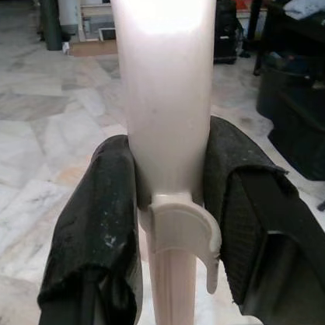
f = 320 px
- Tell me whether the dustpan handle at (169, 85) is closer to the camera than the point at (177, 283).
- Yes
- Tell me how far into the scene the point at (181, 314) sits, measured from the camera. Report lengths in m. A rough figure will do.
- 0.13 metres
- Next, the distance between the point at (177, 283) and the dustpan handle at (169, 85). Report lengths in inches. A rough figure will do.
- 3 inches
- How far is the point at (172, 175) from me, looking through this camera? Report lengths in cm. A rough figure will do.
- 8 centimetres
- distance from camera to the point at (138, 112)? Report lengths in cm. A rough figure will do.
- 7 centimetres
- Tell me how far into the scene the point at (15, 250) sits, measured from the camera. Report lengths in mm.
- 957 millimetres
